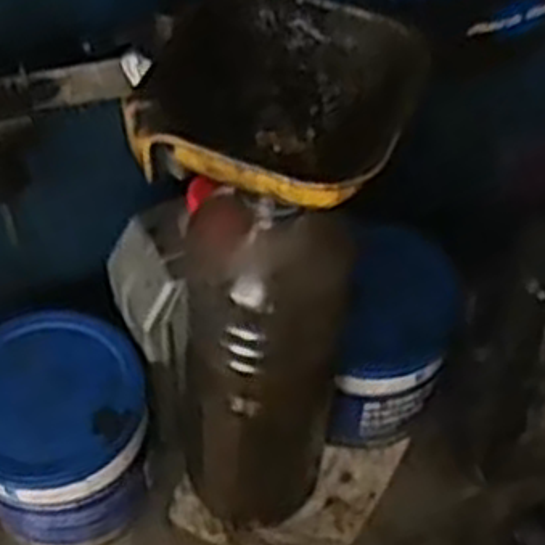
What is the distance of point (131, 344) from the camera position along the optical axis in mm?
613

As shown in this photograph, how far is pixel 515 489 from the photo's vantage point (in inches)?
26.22

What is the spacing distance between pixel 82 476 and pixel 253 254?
170 millimetres

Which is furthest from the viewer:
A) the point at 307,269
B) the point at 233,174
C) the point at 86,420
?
the point at 86,420

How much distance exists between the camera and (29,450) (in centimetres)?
58.0

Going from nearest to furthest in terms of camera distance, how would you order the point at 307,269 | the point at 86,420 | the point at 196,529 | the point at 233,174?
the point at 233,174, the point at 307,269, the point at 86,420, the point at 196,529

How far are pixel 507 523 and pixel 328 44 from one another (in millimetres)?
321

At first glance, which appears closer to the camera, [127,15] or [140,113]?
[140,113]

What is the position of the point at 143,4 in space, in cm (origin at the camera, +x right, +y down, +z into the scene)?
(-5.6, -11.6, 50.5)

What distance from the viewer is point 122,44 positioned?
0.519 meters

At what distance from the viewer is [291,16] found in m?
0.456

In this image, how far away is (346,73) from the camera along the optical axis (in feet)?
1.497

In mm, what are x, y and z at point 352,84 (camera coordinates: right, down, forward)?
(32, -74, 456)

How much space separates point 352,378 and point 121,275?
13.7 cm

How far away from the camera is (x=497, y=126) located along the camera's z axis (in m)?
0.663

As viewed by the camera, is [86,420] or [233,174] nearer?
[233,174]

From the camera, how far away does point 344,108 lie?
0.460 metres

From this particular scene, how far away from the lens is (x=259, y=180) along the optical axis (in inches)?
16.16

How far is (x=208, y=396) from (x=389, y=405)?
13.8 centimetres

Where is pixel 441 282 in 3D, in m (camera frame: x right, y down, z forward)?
(0.097, 0.006, 0.660)

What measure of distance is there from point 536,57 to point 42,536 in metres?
0.376

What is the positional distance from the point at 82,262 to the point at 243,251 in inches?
6.40
